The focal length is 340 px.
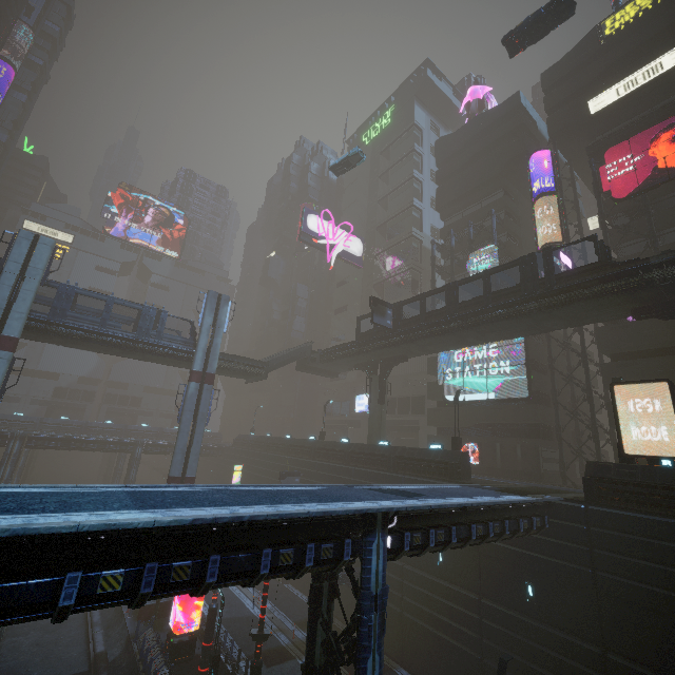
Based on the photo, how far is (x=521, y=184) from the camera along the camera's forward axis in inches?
1615

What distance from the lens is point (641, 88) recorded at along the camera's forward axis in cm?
2912

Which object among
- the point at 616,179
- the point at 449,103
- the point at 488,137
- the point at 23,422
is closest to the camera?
the point at 616,179

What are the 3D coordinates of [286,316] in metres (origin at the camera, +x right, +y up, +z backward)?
(-11.83, 4.76, -78.06)

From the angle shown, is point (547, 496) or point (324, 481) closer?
point (547, 496)

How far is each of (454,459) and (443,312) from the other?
11391 mm

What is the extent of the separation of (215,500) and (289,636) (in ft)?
77.1

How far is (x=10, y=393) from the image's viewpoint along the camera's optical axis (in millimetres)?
71062

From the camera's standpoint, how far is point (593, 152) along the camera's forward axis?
30891 mm

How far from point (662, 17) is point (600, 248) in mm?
27691

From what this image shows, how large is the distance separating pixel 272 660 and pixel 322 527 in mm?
20648

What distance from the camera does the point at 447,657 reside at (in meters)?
20.6

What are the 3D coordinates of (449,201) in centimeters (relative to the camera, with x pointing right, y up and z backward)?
(1473, 1777, -4425)

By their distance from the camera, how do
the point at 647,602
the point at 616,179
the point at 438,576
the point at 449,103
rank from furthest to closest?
1. the point at 449,103
2. the point at 616,179
3. the point at 438,576
4. the point at 647,602

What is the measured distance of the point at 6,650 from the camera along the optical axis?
22.7 meters

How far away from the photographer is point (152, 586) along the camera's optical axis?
277 inches

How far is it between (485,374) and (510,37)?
2764 centimetres

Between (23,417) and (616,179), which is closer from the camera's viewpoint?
(616,179)

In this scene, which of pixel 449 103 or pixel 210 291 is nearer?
pixel 210 291

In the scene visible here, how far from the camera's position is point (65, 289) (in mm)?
27078

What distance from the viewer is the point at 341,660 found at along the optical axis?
10.3 m

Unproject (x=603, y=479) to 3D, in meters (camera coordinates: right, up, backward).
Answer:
(13.36, -7.12, -16.94)

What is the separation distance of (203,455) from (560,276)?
54122mm
